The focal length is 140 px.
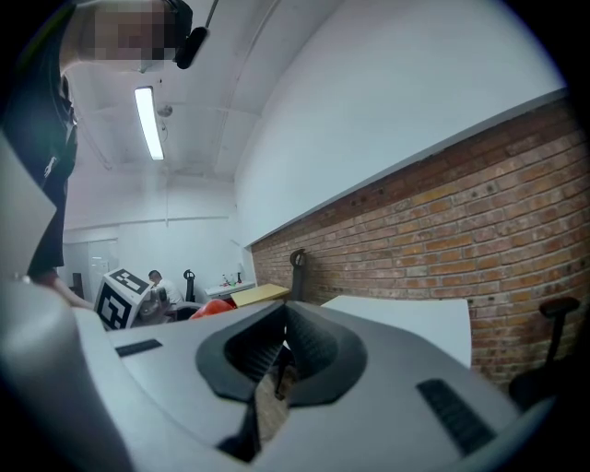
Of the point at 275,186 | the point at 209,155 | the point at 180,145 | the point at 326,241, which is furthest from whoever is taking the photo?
the point at 209,155

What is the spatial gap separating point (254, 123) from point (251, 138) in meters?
0.24

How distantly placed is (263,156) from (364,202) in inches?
53.13

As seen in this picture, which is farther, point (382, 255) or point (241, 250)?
point (241, 250)

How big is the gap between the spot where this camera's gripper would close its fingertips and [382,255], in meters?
0.80

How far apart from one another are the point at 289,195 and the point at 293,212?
0.525 ft

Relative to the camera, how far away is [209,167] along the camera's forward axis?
2.42 meters

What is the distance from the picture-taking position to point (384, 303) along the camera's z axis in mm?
644

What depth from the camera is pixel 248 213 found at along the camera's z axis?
2117mm

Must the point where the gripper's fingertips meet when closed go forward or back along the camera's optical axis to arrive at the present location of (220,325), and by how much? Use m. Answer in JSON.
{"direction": "back", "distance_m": 0.042}

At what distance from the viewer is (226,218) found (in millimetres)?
2570

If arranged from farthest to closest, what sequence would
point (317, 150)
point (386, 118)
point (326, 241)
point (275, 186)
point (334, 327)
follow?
point (275, 186), point (326, 241), point (317, 150), point (386, 118), point (334, 327)

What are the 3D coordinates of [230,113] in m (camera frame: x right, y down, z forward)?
(-0.883, -1.683, 1.484)

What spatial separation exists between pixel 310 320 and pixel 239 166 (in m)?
2.96

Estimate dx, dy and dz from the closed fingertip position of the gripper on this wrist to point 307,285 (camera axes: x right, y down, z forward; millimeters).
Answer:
(140, 430, 1165)

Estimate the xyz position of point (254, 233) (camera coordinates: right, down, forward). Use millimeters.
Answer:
(-547, -9, 1940)

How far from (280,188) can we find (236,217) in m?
1.75

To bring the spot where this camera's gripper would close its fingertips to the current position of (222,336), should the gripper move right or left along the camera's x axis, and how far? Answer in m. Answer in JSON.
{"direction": "left", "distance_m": 0.028}

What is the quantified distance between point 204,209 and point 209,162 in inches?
36.69

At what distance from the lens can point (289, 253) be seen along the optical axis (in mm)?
1495

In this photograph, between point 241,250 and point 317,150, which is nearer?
point 317,150

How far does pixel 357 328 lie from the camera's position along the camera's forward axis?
64 millimetres

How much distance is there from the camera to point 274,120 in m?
1.29

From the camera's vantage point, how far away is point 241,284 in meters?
2.10

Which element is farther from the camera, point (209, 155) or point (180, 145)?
point (209, 155)

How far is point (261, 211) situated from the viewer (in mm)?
1695

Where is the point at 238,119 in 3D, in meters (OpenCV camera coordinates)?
(-0.799, -1.671, 1.608)
